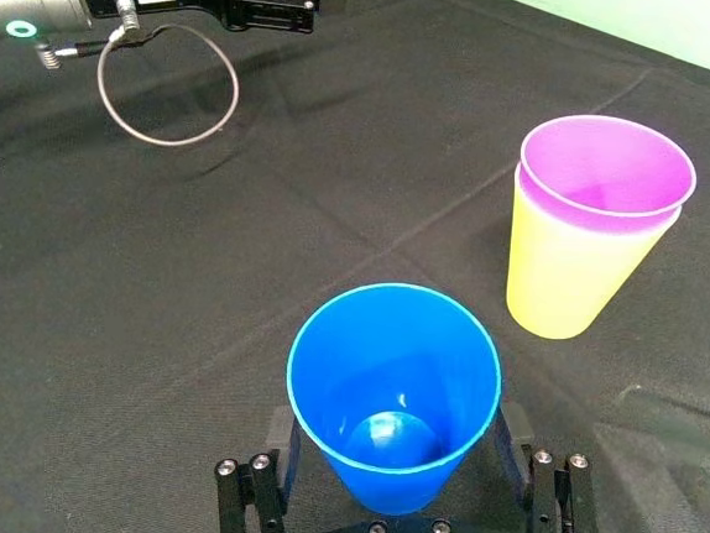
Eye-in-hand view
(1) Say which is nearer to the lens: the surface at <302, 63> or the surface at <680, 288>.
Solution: The surface at <680, 288>, it seems.
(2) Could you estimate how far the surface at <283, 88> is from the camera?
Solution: About 419 mm.
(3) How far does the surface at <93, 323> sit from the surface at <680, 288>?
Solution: It comes to 317 mm.
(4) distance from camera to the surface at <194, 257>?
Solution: Somewhere near 292 mm.
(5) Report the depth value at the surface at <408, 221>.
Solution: Maybe 303 mm.
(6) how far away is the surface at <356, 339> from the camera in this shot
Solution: I'd say 175 mm.
